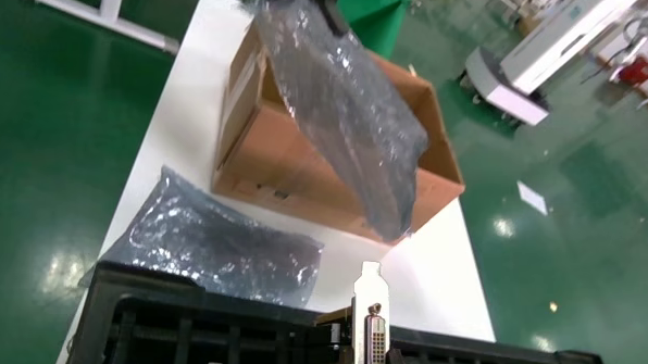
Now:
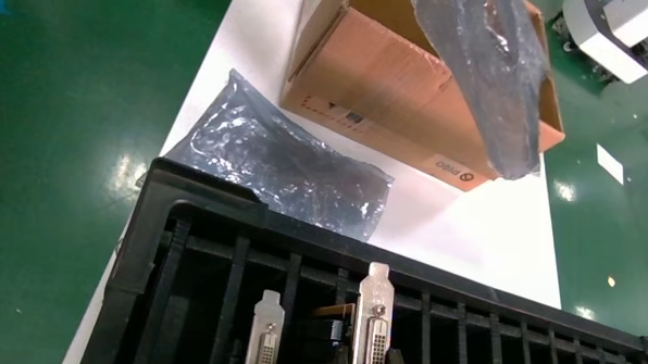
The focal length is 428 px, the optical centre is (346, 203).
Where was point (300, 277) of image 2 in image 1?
[241, 348]
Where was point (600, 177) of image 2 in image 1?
[525, 211]
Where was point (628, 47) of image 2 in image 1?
[527, 95]
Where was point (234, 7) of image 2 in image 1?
[162, 103]
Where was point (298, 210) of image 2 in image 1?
[238, 286]
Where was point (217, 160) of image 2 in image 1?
[157, 250]
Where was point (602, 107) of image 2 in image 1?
[516, 148]
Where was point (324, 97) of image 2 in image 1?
[251, 180]
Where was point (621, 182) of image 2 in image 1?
[544, 213]
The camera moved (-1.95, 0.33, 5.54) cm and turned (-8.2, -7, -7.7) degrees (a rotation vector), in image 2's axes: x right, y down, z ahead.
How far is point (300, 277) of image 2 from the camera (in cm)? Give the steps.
In image 1: (241, 348)
Lens distortion: small
With the camera's turn undone = (241, 348) rotated by (8.2, 7, 7.7) degrees = (284, 269)
Parallax in x = 284 - 300 = -16 px
Pixels from centre = 284 - 346 = -62 px
Depth = (focal length * move right - pixels from centre * move ahead) / parallax = (428 * (-1.95) - (-62) * 5.54) / (-16) = (-834.6 - (-343.48)) / (-16) = -491.12 / (-16) = 30.7 cm
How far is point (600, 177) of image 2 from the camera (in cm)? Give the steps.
In image 1: (525, 211)
Lens distortion: small
With the camera's turn undone = (525, 211) rotated by (8.2, 7, 7.7) degrees = (592, 177)
Parallax in x = 592 - 600 = -8 px, too small to triangulate
Depth ≈ 250.0 cm
